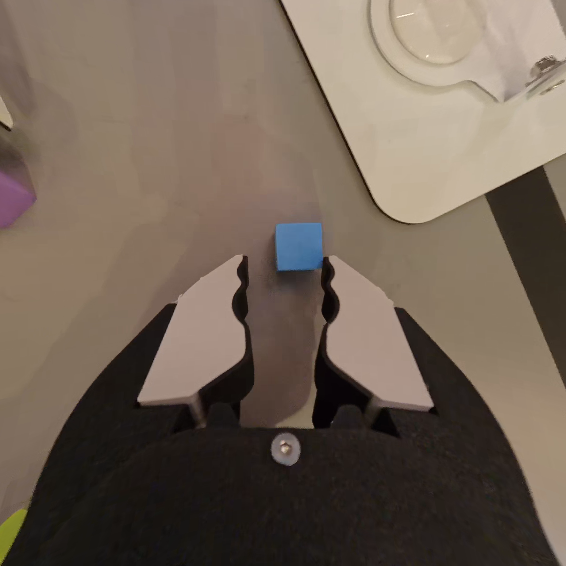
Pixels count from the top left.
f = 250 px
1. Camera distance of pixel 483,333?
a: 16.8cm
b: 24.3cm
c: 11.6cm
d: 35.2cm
a
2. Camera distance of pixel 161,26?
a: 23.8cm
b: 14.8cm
b
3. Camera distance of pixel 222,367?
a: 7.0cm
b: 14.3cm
a
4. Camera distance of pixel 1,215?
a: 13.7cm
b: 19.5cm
a
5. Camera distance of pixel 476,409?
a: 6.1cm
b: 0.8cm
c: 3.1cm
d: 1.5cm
a
